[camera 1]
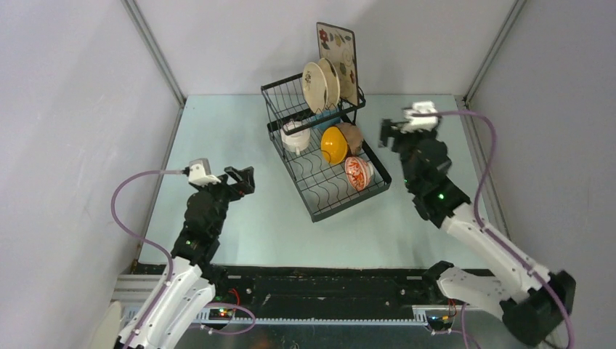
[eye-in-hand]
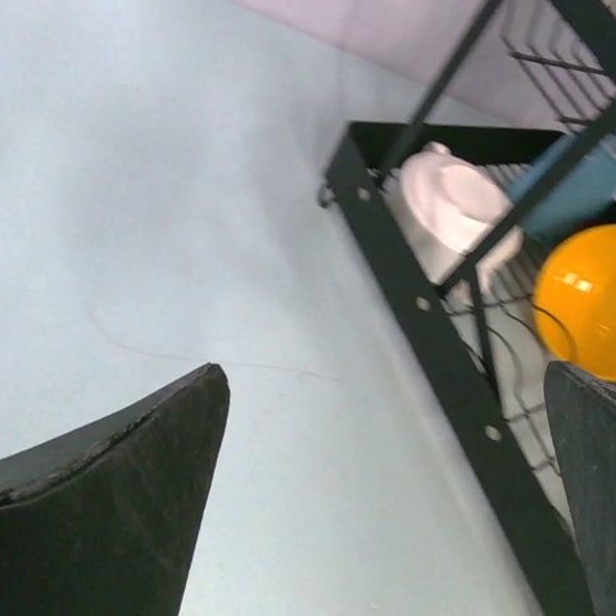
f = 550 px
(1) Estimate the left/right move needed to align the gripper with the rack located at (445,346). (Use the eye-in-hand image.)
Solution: Should be 3.9 centimeters to the right.
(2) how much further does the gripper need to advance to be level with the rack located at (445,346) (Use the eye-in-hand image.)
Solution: That'd be 12.5 centimeters.
